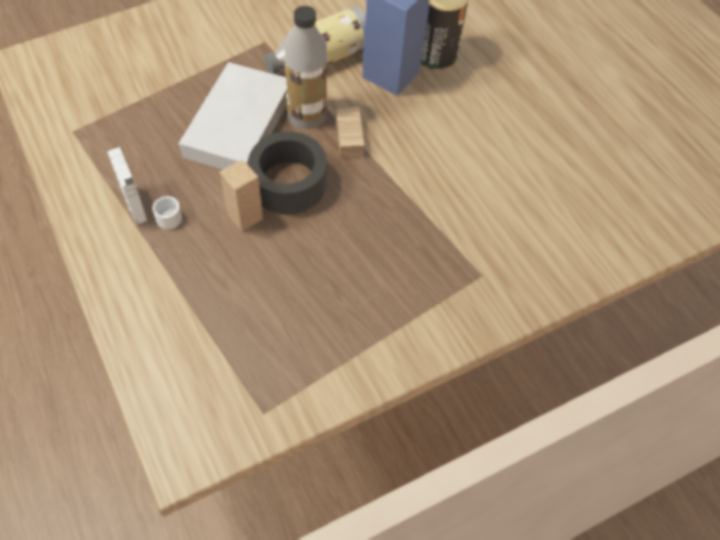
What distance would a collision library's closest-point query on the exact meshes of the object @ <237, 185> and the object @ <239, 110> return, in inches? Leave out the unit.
1.7
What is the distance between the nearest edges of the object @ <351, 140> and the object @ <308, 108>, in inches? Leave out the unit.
0.6
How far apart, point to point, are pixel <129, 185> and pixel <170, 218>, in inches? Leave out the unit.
2.9
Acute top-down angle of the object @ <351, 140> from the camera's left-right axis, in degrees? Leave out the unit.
84
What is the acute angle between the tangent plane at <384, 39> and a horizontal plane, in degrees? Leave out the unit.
90
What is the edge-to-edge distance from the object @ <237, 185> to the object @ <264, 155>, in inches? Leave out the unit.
0.4
